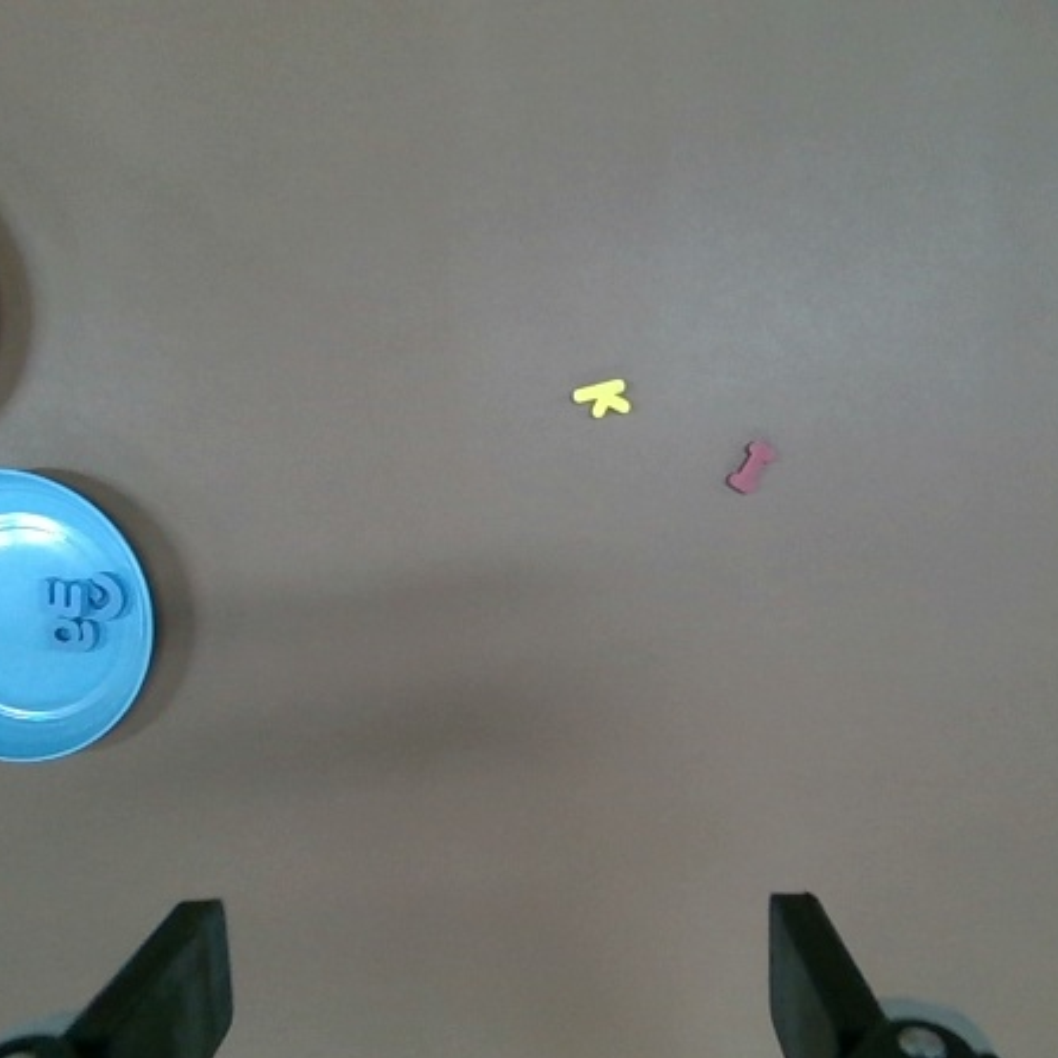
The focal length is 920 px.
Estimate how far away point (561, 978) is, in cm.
65.4
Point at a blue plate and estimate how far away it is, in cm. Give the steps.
Location: (5, 598)
Edge pixels: (8, 470), (8, 760)
Size in pixels = 760 - 470 = 290 px
Physical size: about 19.8 cm
Depth = focal length * physical size / size in pixels = 920 * 19.8 / 290 = 62.8 cm
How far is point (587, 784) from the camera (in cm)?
63.1
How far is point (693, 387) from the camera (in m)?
0.588
